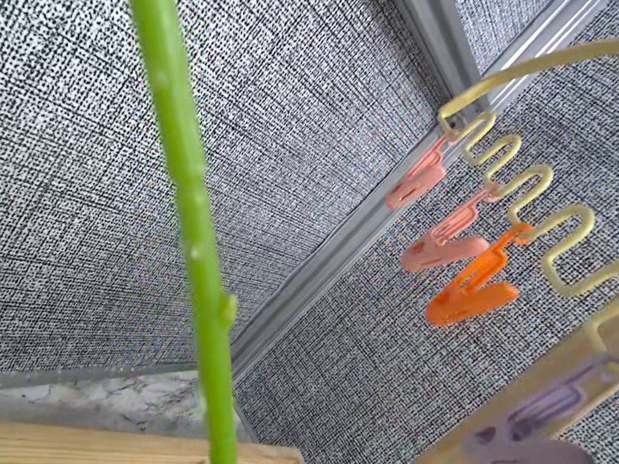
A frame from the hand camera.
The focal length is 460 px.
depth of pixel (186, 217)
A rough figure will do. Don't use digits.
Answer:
Six centimetres
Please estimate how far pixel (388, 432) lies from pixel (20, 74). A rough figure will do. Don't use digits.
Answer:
Fifty-four centimetres
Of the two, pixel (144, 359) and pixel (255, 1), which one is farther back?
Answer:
Pixel (144, 359)
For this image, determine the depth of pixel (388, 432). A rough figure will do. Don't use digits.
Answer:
Fifty-nine centimetres
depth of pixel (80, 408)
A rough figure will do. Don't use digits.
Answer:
Forty-one centimetres
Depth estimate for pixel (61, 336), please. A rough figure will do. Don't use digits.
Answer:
Forty-one centimetres
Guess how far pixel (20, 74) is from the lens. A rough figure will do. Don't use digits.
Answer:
Twenty-five centimetres
